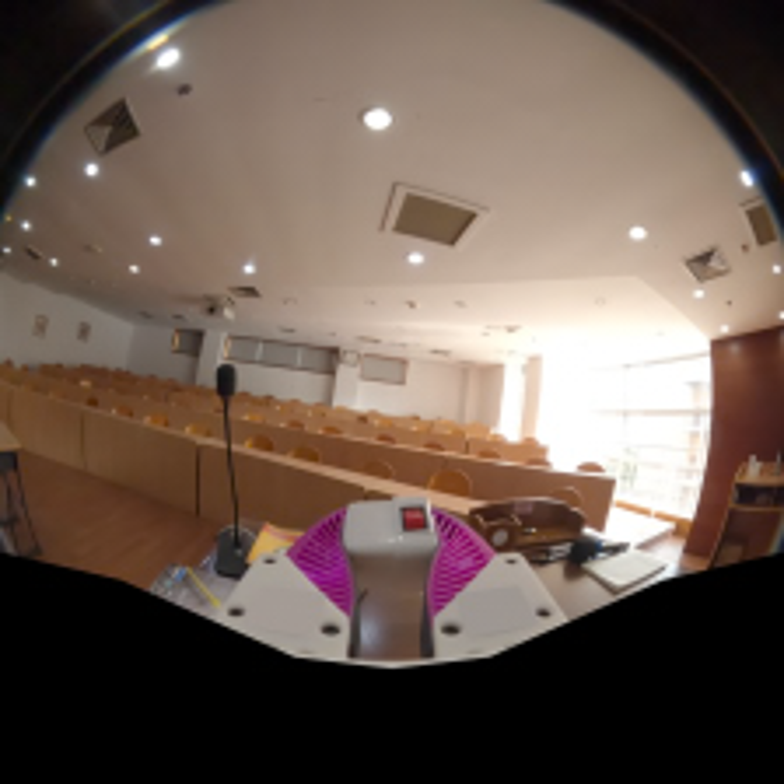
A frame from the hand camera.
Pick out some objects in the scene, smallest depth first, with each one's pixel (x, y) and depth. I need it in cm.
black gooseneck microphone: [232, 544], 54.0 cm
wooden chair: [568, 495], 207.2 cm
wooden chair: [449, 481], 269.5 cm
wooden chair: [376, 467], 291.3 cm
wooden chair: [302, 453], 316.6 cm
wooden chair: [264, 442], 320.2 cm

